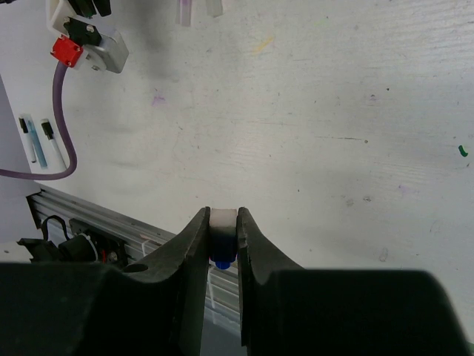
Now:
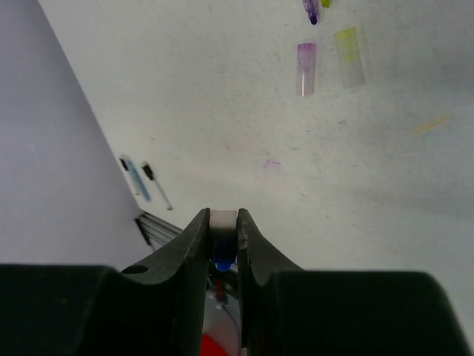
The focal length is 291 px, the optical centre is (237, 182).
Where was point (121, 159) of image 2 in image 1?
[20, 119]
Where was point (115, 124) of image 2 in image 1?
[20, 78]
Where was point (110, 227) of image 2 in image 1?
out of view
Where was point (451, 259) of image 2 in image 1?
[280, 166]
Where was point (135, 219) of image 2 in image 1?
[28, 196]
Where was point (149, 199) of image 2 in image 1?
[45, 165]
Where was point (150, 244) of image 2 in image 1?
[41, 228]
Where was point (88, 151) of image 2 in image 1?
out of view
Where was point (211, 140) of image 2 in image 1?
[110, 83]
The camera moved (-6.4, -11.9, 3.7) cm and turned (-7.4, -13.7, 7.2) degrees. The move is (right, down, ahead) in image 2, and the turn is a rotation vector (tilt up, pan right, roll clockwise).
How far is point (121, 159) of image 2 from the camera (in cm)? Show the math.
In image 1: (20, 119)
Lens distortion: small
With the camera's turn undone = (20, 119) rotated by (7.4, 13.7, -7.2) degrees = (102, 111)
Disparity in y = 111 - 159 = -48 px
Pixels from centre = 111 - 182 = -71 px
Depth = (focal length · move down - pixels from centre · move ahead) / disparity = (291 · (-11.9) - (-71) · 3.7) / (-48) = (-3462.9 - (-262.7)) / (-48) = -3200.2 / (-48) = 66.7 cm
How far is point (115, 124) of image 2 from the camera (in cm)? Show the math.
In image 1: (20, 78)
Lens distortion: small
With the camera's turn undone = (20, 78) rotated by (7.4, 13.7, -7.2) degrees = (95, 73)
Disparity in y = 73 - 124 = -51 px
Pixels from centre = 73 - 182 = -109 px
Depth = (focal length · move down - pixels from centre · move ahead) / disparity = (291 · (-11.9) - (-109) · 3.7) / (-51) = (-3462.9 - (-403.3)) / (-51) = -3059.6 / (-51) = 60.0 cm
